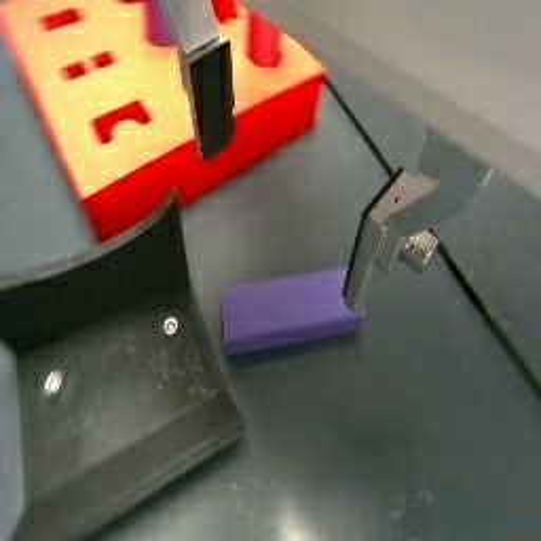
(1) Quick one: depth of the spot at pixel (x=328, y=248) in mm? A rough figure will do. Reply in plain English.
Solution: The distance between the camera and the spot at pixel (x=328, y=248) comes out to 281 mm.
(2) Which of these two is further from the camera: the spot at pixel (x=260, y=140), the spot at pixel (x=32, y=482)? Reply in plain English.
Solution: Of the spot at pixel (x=260, y=140) and the spot at pixel (x=32, y=482), the one farther from the camera is the spot at pixel (x=260, y=140).
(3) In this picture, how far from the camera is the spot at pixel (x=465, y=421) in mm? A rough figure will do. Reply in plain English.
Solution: The range from the camera to the spot at pixel (x=465, y=421) is 225 mm.
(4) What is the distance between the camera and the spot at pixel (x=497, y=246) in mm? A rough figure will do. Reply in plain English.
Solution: The distance from the camera to the spot at pixel (x=497, y=246) is 255 mm.
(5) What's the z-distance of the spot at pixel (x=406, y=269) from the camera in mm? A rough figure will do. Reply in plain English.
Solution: Looking through the camera, the spot at pixel (x=406, y=269) is about 277 mm away.
